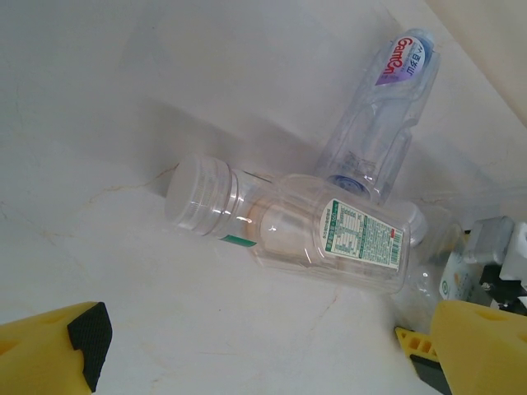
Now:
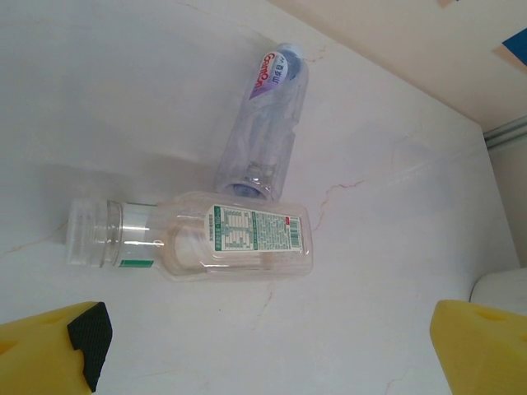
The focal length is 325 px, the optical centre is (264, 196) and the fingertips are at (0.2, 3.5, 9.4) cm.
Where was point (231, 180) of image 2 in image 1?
[339, 171]
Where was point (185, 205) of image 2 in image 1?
[302, 190]
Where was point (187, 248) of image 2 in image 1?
[295, 238]
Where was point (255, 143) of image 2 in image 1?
[371, 137]
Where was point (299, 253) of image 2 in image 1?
[395, 270]
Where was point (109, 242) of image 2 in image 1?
[225, 213]
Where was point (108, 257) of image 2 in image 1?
[216, 228]
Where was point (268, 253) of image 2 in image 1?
[369, 264]
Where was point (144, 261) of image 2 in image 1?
[247, 240]
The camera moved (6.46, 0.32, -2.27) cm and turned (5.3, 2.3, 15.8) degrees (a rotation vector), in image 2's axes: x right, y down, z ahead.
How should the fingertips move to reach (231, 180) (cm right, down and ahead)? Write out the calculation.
In image 1: (339, 171)
Lens distortion: small
Without the rotation = (339, 171) rotated by (-5.3, -2.3, -15.8) degrees = (320, 183)
Shift in x = 320 - 231 = 89 px
Pixels from centre = 320 - 264 = 56 px
Depth = (focal length * move right - pixels from centre * move ahead) / shift = (325 * 6.46 - 56 * (-2.27)) / 89 = (2099.5 - (-127.12)) / 89 = 2226.62 / 89 = 25.0 cm
Right of the camera = (x - centre x) * depth / focal length = (231 - 264) * 25.0 / 325 = -2.5 cm
Down from the camera = (y - centre y) * depth / focal length = (180 - 196) * 25.0 / 325 = -1.2 cm
Offset = (right, down, depth) - fingertips = (-2.5, -1.2, 25.0) - (0.2, 3.5, 9.4) = (-2.7, -4.7, 15.6) cm
If I closed now, would that point be between the fingertips? no
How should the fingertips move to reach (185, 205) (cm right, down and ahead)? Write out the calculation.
In image 1: (302, 190)
Lens distortion: small
Without the rotation = (302, 190) rotated by (-5.3, -2.3, -15.8) degrees = (290, 211)
Shift in x = 290 - 185 = 105 px
Pixels from centre = 290 - 264 = 26 px
Depth = (focal length * move right - pixels from centre * move ahead) / shift = (325 * 6.46 - 26 * (-2.27)) / 105 = (2099.5 - (-59.02)) / 105 = 2158.52 / 105 = 20.6 cm
Right of the camera = (x - centre x) * depth / focal length = (185 - 264) * 20.6 / 325 = -5.0 cm
Down from the camera = (y - centre y) * depth / focal length = (205 - 196) * 20.6 / 325 = 0.6 cm
Offset = (right, down, depth) - fingertips = (-5.0, 0.6, 20.6) - (0.2, 3.5, 9.4) = (-5.2, -2.9, 11.2) cm
If I closed now, would that point be between the fingertips? no
